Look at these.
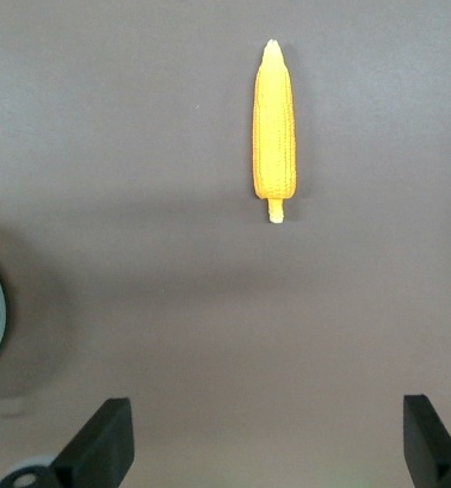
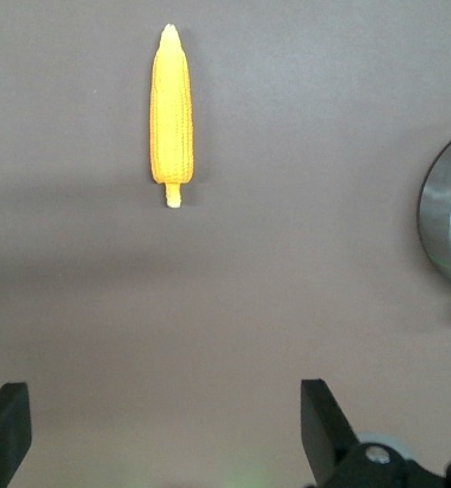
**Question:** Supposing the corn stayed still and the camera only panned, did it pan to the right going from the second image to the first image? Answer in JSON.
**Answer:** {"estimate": "no"}

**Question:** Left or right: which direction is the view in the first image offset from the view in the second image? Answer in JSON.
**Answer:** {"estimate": "left"}

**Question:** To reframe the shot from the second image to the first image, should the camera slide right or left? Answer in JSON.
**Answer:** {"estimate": "left"}

